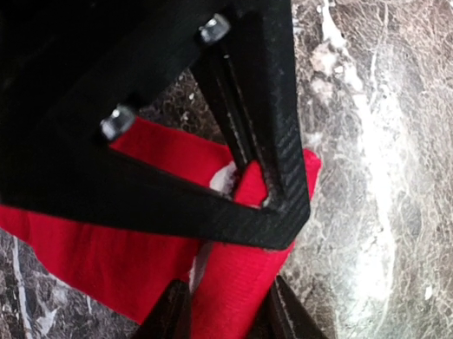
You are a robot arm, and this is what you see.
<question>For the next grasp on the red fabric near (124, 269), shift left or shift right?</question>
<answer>left</answer>
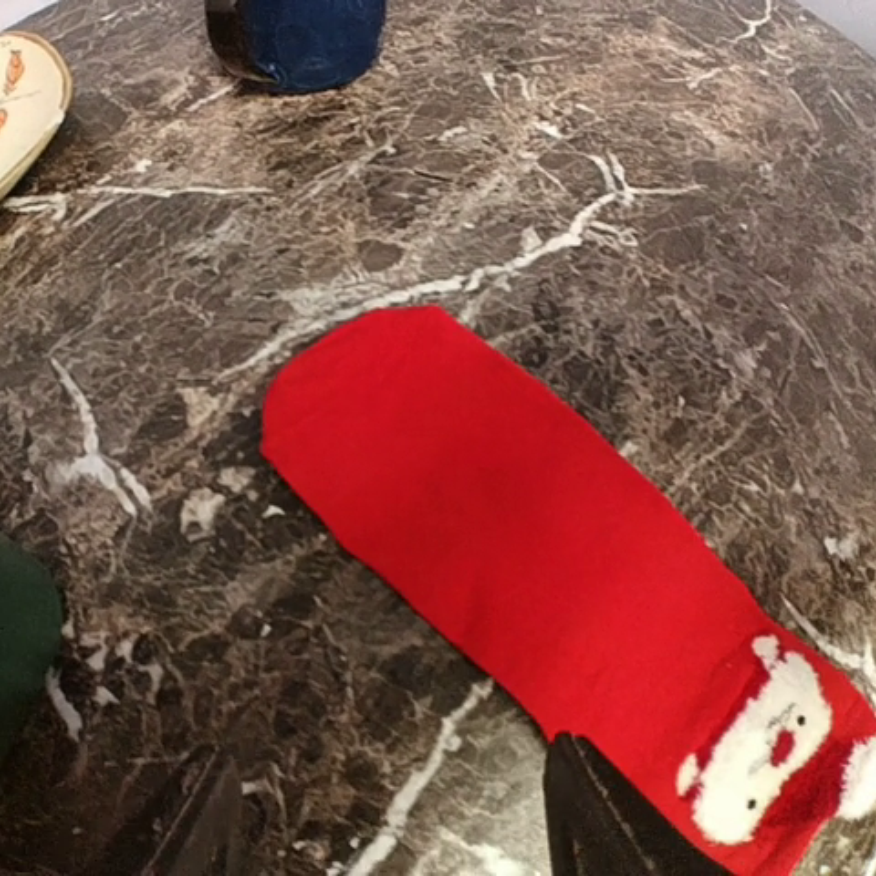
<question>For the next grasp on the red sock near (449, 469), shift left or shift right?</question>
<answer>right</answer>
